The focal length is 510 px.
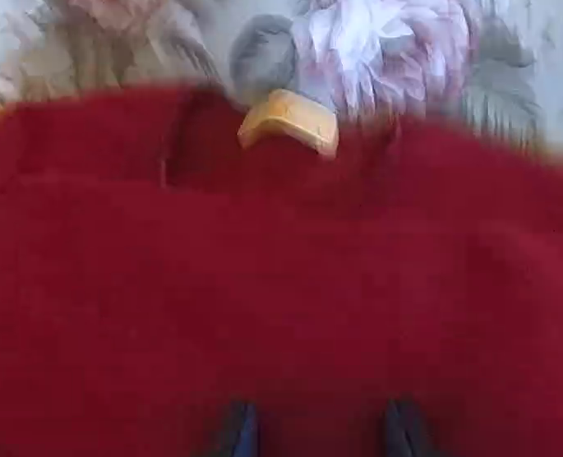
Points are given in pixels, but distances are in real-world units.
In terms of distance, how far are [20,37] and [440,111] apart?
0.251 metres

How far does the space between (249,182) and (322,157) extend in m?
0.032

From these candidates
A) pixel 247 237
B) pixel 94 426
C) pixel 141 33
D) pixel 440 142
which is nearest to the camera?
pixel 94 426

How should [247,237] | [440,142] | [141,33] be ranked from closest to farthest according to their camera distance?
[247,237]
[440,142]
[141,33]

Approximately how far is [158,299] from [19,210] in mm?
77

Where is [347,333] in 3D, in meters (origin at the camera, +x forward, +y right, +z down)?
(0.133, 0.018, 0.028)

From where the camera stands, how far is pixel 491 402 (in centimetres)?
11.4

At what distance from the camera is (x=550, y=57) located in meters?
0.177

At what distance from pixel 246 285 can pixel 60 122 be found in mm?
162

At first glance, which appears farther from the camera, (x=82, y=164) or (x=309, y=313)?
(x=82, y=164)

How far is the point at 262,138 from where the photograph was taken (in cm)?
22.6

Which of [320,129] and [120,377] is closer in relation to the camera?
[120,377]

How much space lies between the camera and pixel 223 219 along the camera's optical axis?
6.52 inches

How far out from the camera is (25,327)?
0.142 meters

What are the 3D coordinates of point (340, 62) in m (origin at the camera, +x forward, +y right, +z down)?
(0.215, 0.025, -0.074)

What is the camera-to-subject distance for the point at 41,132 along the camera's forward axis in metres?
0.241

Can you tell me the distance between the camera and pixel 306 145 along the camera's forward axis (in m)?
0.218

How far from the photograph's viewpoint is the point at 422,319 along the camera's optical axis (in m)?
0.133

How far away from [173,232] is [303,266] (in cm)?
4.4

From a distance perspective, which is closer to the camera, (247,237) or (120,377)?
(120,377)

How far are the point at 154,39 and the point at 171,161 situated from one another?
0.074 m

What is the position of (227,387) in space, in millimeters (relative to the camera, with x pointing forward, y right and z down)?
(126, -14, 41)

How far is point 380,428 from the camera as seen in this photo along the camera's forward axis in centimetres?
11.4
